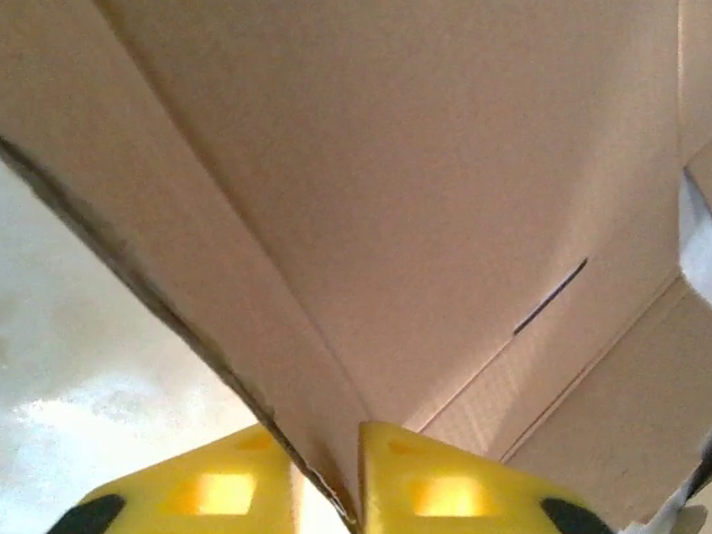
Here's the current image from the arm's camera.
Comparing how far the spot at (x=520, y=498) and the spot at (x=525, y=136) are from the camera, the nearer is the spot at (x=520, y=498).
The spot at (x=390, y=49) has a depth from the camera of 103 millimetres.
The estimated depth of the spot at (x=564, y=174) from the camera is 156 millimetres.
Checking the spot at (x=131, y=181) against the spot at (x=384, y=390), the farther from the camera turns out to be the spot at (x=384, y=390).
From the lens, the spot at (x=213, y=486) is about 72 millimetres away.
